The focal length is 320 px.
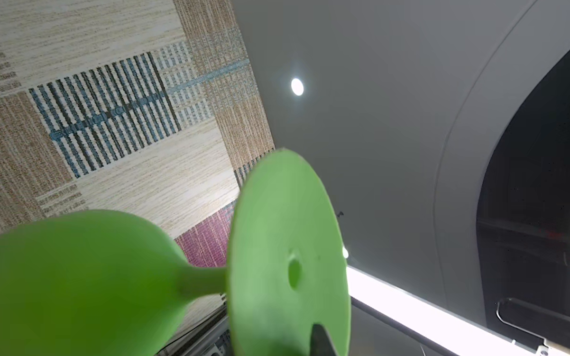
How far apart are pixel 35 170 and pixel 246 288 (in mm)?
625

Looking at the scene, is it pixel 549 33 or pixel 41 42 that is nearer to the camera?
pixel 41 42

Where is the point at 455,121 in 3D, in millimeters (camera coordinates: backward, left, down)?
(-1602, -855, -273)

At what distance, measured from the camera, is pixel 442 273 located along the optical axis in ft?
7.16

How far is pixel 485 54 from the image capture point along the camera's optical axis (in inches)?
53.71

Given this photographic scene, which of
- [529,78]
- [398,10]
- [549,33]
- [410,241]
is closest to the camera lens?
[549,33]

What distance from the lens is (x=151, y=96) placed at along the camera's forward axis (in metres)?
0.64

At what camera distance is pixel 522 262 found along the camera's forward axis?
6.637 feet

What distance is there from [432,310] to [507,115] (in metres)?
1.18

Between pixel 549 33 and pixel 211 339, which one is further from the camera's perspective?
pixel 549 33

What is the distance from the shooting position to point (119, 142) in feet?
2.02

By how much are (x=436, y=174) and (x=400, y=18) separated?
0.83m

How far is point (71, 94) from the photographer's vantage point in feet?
1.82

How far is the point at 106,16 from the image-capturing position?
1.860 ft

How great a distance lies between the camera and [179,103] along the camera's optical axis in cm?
67.2

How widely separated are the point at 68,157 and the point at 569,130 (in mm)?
2059

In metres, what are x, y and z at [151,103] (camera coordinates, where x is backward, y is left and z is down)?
(-0.637, 0.270, -0.143)

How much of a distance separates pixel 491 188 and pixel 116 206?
1.85 m

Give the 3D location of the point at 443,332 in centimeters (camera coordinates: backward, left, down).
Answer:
(-60.1, -28.7, 26.0)

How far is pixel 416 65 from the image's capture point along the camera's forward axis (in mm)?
1601

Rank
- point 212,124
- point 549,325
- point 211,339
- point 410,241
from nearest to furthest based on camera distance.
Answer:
point 549,325
point 212,124
point 211,339
point 410,241

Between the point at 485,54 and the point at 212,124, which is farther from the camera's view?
the point at 485,54

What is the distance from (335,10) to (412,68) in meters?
0.55
